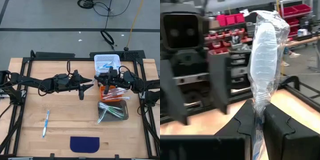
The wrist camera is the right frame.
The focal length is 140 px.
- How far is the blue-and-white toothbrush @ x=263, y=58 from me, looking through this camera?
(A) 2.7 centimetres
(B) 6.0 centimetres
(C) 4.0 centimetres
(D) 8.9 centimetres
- D
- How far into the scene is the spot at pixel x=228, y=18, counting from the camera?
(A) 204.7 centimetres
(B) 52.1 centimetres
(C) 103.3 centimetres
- A
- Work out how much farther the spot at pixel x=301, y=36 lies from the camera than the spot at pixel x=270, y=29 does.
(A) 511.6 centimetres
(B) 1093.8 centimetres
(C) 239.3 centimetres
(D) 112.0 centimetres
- C
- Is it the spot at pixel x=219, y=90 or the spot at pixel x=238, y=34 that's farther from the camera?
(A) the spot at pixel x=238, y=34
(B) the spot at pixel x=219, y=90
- A
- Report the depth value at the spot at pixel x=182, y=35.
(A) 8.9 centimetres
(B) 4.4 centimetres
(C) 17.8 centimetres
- C
